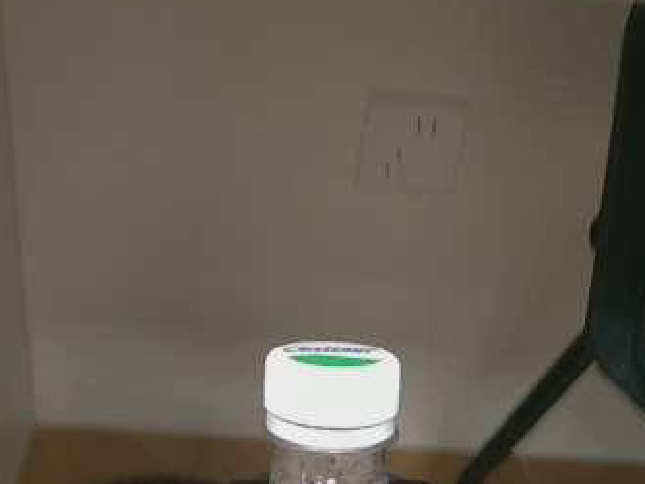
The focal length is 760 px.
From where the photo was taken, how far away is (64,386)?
77.4cm

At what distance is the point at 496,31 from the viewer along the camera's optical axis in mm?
645

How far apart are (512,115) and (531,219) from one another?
0.343 feet

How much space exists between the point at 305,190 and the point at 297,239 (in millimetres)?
48

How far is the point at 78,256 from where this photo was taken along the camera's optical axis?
2.293 ft

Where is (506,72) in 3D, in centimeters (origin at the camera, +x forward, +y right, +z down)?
(65.9, 15.3, -14.0)

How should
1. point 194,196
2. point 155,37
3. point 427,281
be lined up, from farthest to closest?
point 427,281 → point 194,196 → point 155,37

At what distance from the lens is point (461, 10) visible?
634 mm

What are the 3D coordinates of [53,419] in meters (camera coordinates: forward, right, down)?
(0.794, -0.292, 0.192)

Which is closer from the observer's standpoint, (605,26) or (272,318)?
(605,26)

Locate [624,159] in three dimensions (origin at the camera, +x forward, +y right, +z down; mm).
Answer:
(408, 157, -42)

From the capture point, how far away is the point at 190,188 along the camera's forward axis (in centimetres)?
67.7

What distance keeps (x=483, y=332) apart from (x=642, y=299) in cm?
36.1

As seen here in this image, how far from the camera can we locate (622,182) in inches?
16.30

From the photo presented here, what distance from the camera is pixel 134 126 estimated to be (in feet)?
2.120

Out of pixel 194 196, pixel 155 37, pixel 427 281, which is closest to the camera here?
pixel 155 37

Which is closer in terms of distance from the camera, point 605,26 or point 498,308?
point 605,26

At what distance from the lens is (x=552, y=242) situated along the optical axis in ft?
2.408

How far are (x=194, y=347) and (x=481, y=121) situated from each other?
1.151 ft

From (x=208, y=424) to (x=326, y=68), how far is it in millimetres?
402

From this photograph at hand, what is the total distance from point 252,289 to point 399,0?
287 millimetres

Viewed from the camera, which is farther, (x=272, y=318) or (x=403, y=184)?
(x=272, y=318)

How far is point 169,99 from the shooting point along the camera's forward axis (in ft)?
2.093
